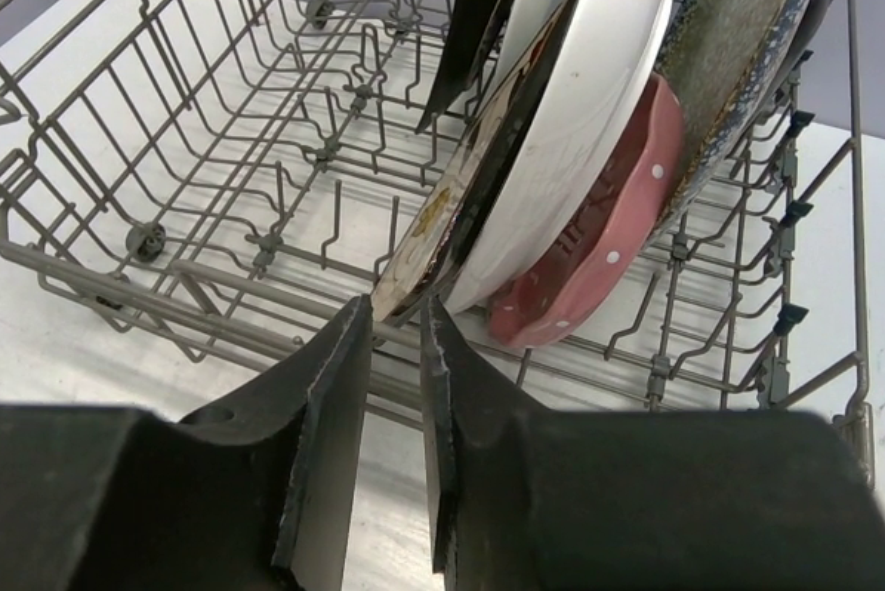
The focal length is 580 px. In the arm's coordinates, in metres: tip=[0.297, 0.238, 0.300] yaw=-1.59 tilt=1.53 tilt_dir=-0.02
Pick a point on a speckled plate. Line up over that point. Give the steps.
Speckled plate: at (749, 52)
Where the gripper would land: (430, 531)
Error right in the image ~ 0.152 m
Error up in the image ~ 0.148 m
Image right, in the arm's axes = (cos(yaw), sin(yaw)) = (cos(-1.59), sin(-1.59)) = (-0.019, -1.000)
Image up, in the arm's axes = (-sin(yaw), cos(yaw)) = (1.000, -0.019)
Move = error right * image right + error up * image up = 0.152 * (-0.019, -1.000) + 0.148 * (1.000, -0.019) = (0.145, -0.155) m
Goal = tip + move = (0.297, 0.238) + (0.145, -0.155) = (0.442, 0.083) m
Distance to move = sqrt(0.145**2 + (-0.155)**2) = 0.212 m
Lined up before the move (within 0.02 m)? 0.212 >= 0.02, so no
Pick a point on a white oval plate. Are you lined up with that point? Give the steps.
White oval plate: at (585, 111)
Where the gripper would land: (430, 531)
Error right in the image ~ 0.062 m
Error up in the image ~ 0.076 m
Image right, in the arm's axes = (cos(yaw), sin(yaw)) = (cos(-1.59), sin(-1.59)) = (-0.019, -1.000)
Image up, in the arm's axes = (-sin(yaw), cos(yaw)) = (1.000, -0.019)
Move = error right * image right + error up * image up = 0.062 * (-0.019, -1.000) + 0.076 * (1.000, -0.019) = (0.075, -0.063) m
Goal = tip + move = (0.297, 0.238) + (0.075, -0.063) = (0.372, 0.175) m
Distance to move = sqrt(0.075**2 + (-0.063)**2) = 0.098 m
Lined up (within 0.02 m)? 0.098 >= 0.02, so no
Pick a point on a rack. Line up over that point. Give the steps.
Rack: at (219, 178)
Where the gripper would land: (430, 531)
Error right in the image ~ -0.191 m
Error up in the image ~ 0.293 m
Image right, in the arm's axes = (cos(yaw), sin(yaw)) = (cos(-1.59), sin(-1.59)) = (-0.019, -1.000)
Image up, in the arm's axes = (-sin(yaw), cos(yaw)) = (1.000, -0.019)
Move = error right * image right + error up * image up = -0.191 * (-0.019, -1.000) + 0.293 * (1.000, -0.019) = (0.297, 0.185) m
Goal = tip + move = (0.297, 0.238) + (0.297, 0.185) = (0.594, 0.423) m
Distance to move = sqrt(0.297**2 + 0.185**2) = 0.350 m
Lined up before the move (within 0.02 m)? 0.350 >= 0.02, so no
